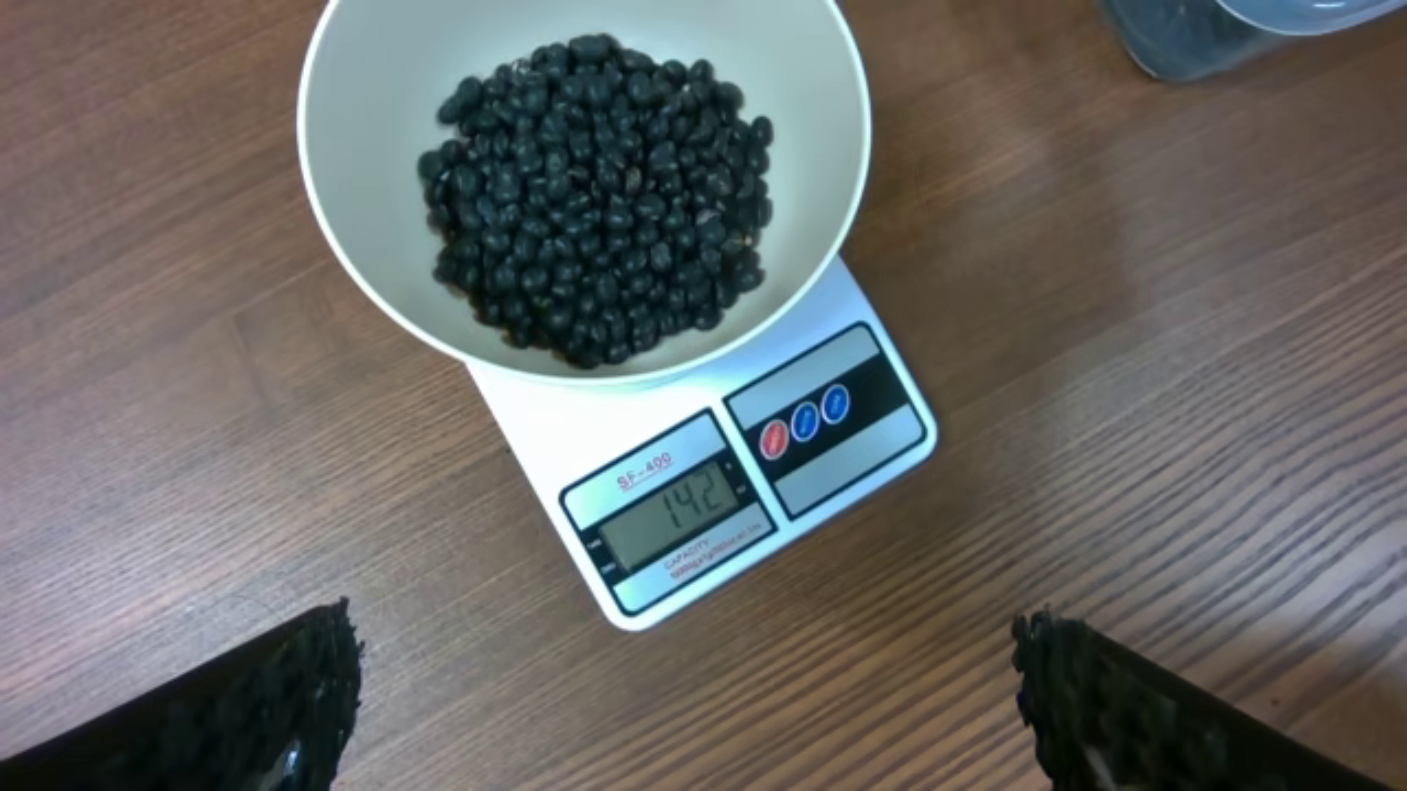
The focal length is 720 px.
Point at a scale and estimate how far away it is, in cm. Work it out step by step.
Location: (550, 427)
Endpoints: (544, 504), (877, 316)
Size in pixels = sqrt((877 - 544)^2 + (504 - 316)^2) = 382 px
Real size ≈ 15.2 cm
Distance from the camera = focal length * real size / size in pixels = 720 * 15.2 / 382 = 28.6 cm
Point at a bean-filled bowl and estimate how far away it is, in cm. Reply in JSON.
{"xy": [363, 264], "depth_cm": 20.6}
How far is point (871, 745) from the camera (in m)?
0.287
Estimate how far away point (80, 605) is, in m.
0.272
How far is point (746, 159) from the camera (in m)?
0.273
